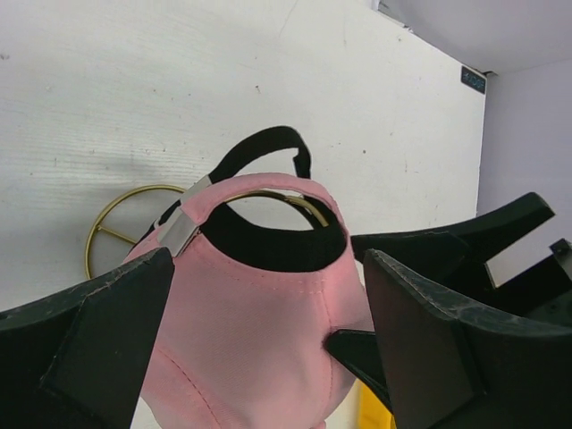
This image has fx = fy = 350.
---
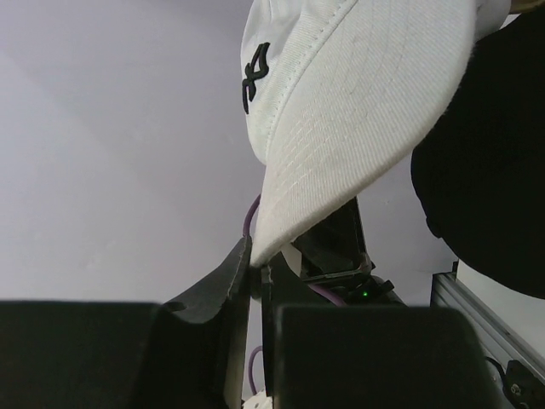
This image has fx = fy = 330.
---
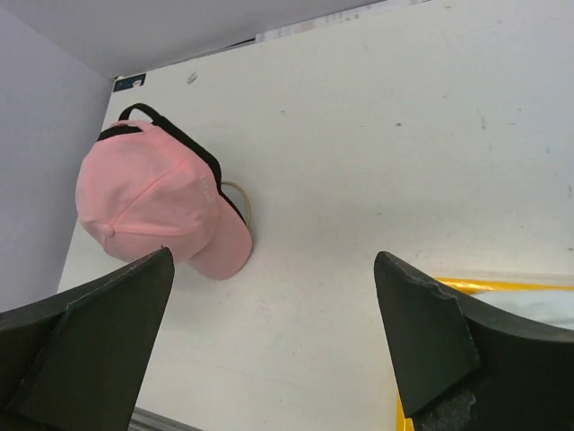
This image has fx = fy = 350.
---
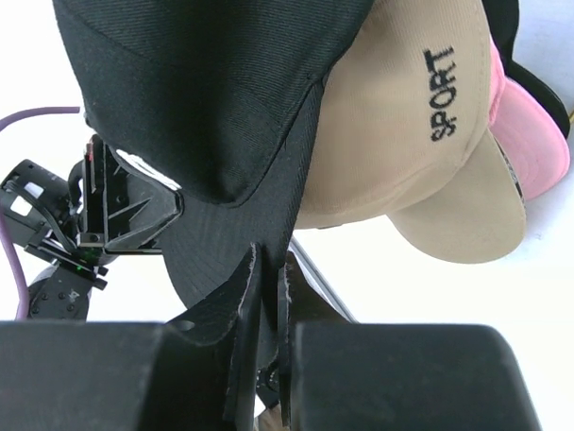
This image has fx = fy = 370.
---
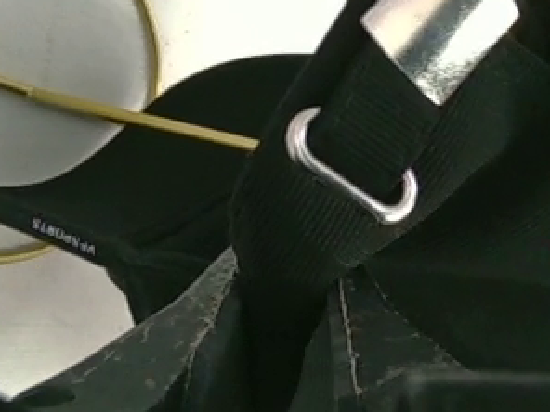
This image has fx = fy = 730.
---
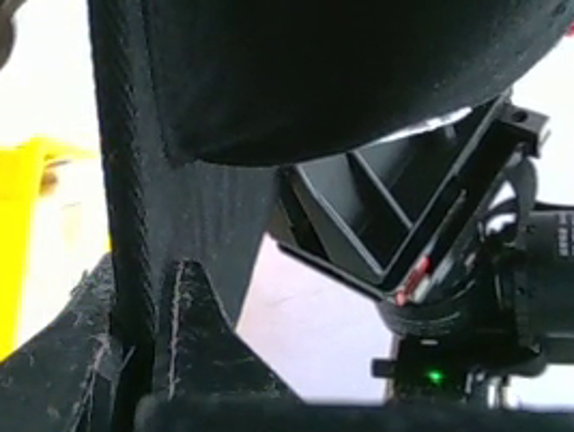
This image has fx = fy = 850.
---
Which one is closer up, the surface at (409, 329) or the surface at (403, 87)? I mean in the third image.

the surface at (409, 329)

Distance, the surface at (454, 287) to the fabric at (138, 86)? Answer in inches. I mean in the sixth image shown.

11.8 in

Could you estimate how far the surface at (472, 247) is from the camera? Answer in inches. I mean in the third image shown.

17.2 in

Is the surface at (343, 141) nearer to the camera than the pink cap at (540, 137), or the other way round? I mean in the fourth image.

the surface at (343, 141)

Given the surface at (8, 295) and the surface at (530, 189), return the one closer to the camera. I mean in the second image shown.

the surface at (530, 189)

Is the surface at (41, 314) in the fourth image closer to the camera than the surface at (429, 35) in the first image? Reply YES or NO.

YES

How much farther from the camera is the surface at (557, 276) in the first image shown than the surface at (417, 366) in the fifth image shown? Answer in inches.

4.1 in

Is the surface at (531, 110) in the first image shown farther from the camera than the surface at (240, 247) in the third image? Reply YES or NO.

YES

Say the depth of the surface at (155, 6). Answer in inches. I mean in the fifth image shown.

13.4 in

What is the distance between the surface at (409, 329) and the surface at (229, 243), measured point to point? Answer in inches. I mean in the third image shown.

17.4 in

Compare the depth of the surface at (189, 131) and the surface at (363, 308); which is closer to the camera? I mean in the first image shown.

the surface at (363, 308)

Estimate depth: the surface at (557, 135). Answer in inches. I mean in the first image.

27.9 in

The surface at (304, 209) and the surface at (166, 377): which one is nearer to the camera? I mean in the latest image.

the surface at (166, 377)

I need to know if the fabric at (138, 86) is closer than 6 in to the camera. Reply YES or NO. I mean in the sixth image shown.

YES

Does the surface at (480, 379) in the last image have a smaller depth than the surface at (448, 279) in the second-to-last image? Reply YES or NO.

NO

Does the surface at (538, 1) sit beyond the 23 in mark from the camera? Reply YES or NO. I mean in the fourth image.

NO

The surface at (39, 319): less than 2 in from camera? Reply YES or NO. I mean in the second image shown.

YES

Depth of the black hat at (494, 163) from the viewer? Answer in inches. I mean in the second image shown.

7.4 in

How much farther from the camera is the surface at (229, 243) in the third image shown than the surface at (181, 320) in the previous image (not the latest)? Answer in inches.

16.8 in

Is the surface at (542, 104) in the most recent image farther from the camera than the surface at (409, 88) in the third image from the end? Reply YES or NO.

YES

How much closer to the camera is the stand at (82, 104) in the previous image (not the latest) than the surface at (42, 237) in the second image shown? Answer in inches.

12.3 in

